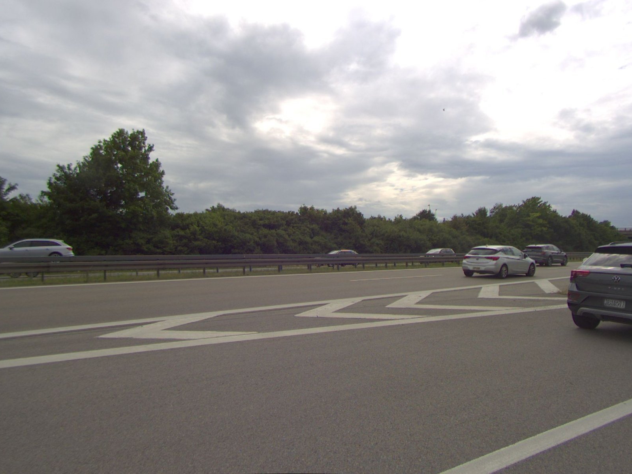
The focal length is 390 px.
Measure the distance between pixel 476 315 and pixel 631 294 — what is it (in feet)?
8.69

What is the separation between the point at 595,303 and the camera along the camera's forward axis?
604cm

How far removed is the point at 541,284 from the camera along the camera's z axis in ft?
21.5

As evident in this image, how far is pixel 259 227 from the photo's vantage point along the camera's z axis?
4128 centimetres

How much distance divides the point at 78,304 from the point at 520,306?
32.8 ft

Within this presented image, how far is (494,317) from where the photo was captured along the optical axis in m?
7.81

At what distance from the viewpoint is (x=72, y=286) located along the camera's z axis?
11.3 metres

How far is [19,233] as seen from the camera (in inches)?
1122

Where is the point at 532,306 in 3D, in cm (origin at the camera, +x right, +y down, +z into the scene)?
(501, 155, 929)

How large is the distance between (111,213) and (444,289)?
30.7m

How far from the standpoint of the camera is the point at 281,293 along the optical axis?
10.4m

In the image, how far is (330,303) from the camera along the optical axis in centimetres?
905

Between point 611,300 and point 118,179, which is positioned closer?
point 611,300

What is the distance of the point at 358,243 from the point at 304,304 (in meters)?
41.3

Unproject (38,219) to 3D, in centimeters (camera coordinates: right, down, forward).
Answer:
(-2233, -135, 3014)

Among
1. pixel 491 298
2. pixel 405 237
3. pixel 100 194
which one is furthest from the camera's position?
pixel 405 237

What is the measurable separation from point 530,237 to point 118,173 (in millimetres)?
76407

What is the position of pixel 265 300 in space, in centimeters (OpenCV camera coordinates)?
(-117, 140, 890)

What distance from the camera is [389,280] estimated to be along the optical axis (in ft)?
46.9

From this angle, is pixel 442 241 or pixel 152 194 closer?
pixel 152 194

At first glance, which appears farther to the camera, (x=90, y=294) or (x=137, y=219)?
(x=137, y=219)

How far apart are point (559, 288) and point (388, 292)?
505 cm

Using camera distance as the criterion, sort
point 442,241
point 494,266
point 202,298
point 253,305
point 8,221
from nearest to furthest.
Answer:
point 253,305 → point 202,298 → point 494,266 → point 8,221 → point 442,241
